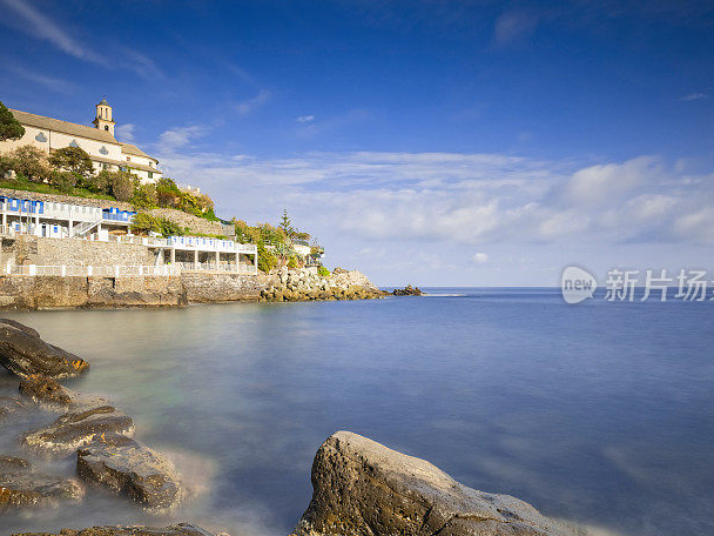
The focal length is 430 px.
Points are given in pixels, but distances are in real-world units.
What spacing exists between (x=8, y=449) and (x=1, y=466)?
134 cm

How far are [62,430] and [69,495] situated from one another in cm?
240

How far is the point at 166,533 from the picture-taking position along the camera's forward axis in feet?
13.8

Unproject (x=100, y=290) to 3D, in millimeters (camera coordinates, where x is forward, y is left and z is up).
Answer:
(34862, 20961, -1937)

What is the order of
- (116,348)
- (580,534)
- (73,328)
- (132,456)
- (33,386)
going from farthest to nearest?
(73,328) → (116,348) → (33,386) → (132,456) → (580,534)

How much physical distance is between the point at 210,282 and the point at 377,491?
4329 cm

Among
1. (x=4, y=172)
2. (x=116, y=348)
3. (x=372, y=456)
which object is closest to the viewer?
(x=372, y=456)

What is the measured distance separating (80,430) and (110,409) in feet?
4.59

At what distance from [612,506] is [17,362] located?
46.0 feet

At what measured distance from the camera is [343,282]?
6812 centimetres

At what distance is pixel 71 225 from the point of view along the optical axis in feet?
136

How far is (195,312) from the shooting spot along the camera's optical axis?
117ft

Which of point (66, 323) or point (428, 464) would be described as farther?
point (66, 323)

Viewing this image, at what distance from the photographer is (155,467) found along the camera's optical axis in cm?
618

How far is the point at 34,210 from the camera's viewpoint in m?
39.4

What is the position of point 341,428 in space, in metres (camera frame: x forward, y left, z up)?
(9.64, 0.37, -3.66)

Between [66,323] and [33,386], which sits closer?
[33,386]

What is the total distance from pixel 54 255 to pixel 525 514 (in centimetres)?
4075

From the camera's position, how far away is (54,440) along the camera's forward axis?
709 cm

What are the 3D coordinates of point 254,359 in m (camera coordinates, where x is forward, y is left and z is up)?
(17.64, 4.27, -3.80)

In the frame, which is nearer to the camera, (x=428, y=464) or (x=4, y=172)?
(x=428, y=464)

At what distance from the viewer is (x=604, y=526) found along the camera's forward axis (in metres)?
5.71

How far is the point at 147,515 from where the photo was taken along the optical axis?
17.1 feet
